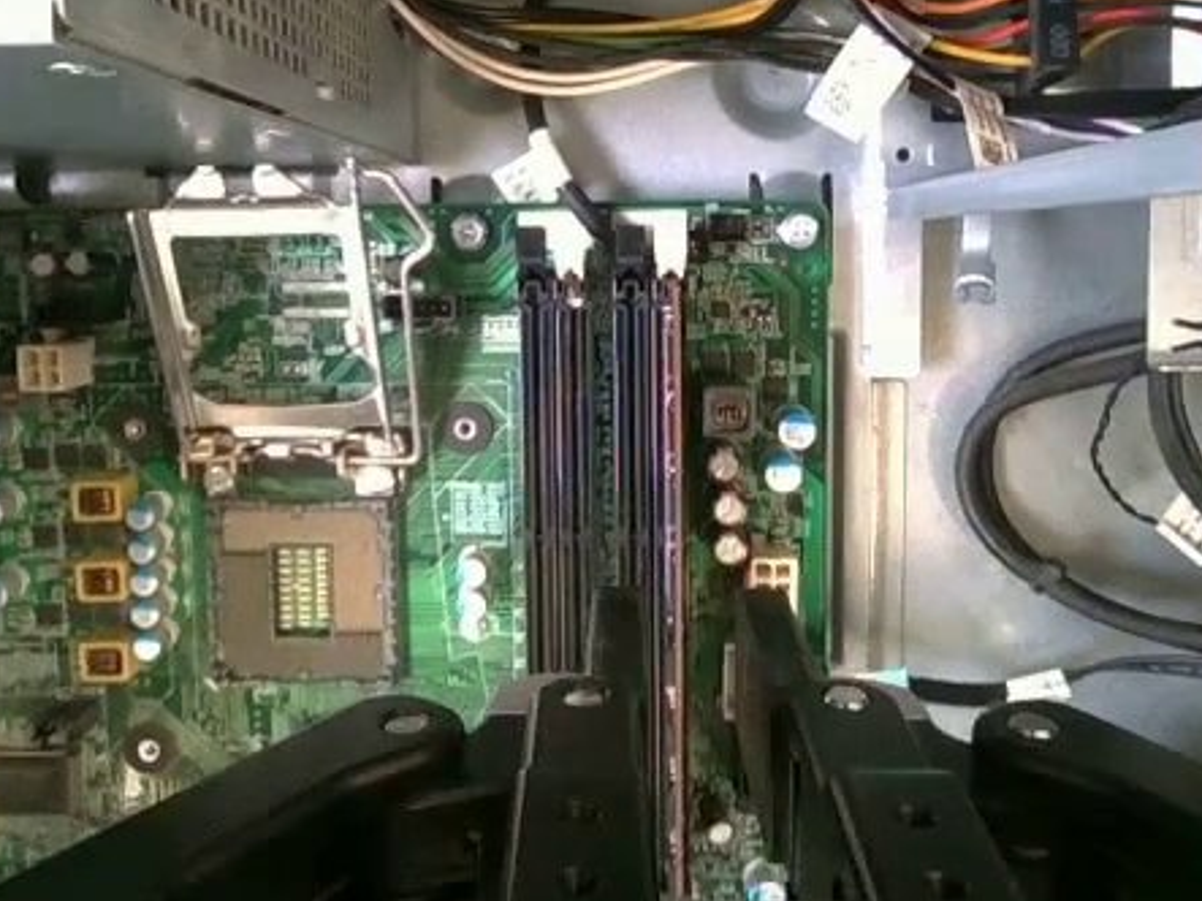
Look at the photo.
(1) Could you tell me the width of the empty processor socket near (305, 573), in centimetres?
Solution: My estimate is 3.9 centimetres.
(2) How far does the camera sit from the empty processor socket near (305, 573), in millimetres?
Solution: Depth: 241 millimetres.
